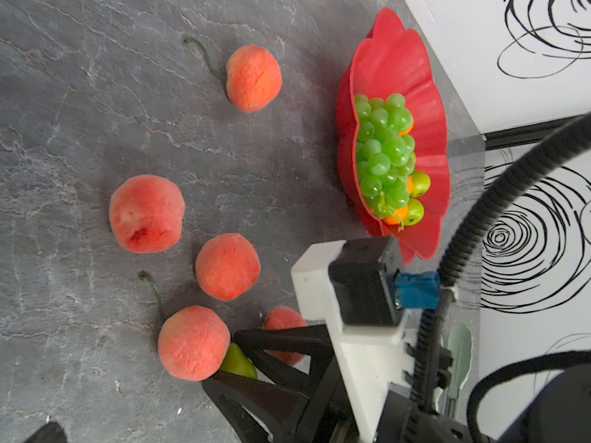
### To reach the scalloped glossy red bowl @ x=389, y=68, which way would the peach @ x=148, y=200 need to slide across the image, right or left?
right

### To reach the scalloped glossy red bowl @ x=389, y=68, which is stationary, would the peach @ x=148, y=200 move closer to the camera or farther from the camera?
farther

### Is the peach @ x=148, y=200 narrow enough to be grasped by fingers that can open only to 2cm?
nope

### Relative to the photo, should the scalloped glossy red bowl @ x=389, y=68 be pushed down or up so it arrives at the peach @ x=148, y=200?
down

